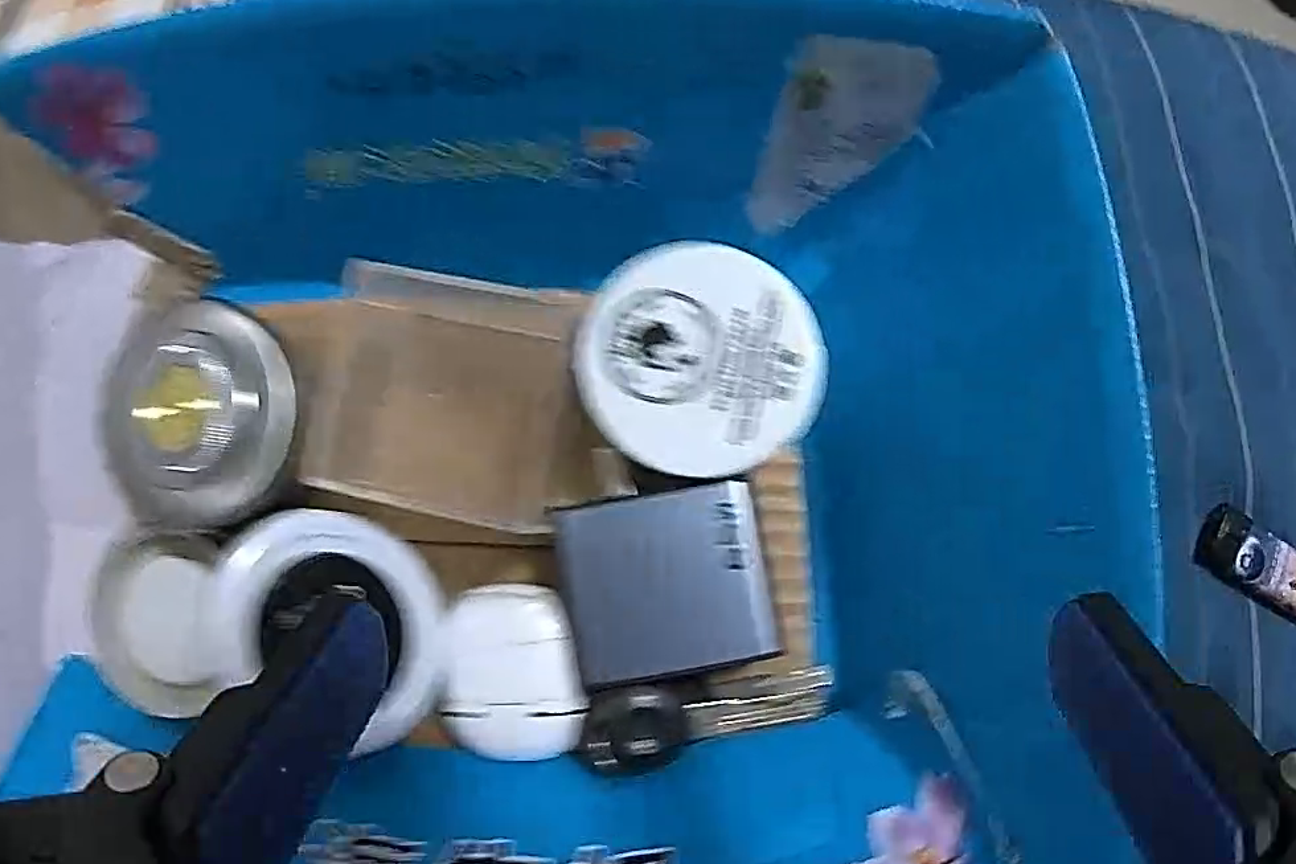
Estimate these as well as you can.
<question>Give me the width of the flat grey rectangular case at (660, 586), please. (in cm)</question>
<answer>around 5.7 centimeters</answer>
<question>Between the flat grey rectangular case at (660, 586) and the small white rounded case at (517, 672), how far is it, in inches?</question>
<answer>around 2.0 inches</answer>
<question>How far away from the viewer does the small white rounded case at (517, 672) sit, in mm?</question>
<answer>around 221 millimeters</answer>
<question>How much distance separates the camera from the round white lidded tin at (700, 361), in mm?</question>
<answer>around 225 millimeters</answer>
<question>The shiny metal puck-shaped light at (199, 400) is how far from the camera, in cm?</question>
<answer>around 19.5 centimeters</answer>
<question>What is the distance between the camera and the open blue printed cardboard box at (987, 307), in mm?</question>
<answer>around 203 millimeters</answer>
